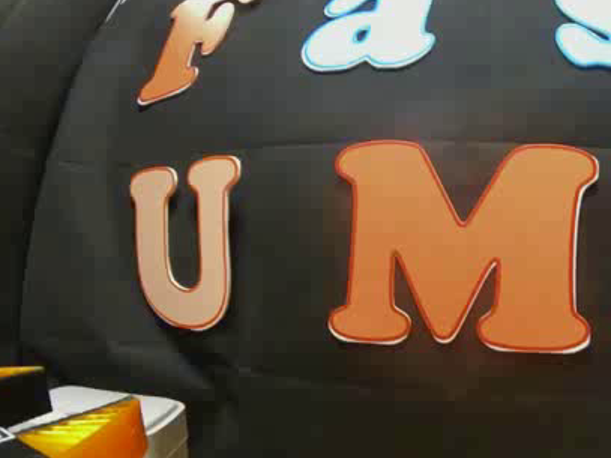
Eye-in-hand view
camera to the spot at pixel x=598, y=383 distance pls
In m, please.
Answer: Around 0.503 m
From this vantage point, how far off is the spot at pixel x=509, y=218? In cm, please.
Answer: Around 57.3 cm
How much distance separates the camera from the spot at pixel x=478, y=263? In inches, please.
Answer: Around 23.0 in
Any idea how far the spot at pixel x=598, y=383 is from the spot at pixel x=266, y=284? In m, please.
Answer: Around 0.509 m
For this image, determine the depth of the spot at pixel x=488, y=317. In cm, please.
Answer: Around 57.3 cm
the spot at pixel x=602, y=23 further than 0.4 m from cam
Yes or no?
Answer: Yes
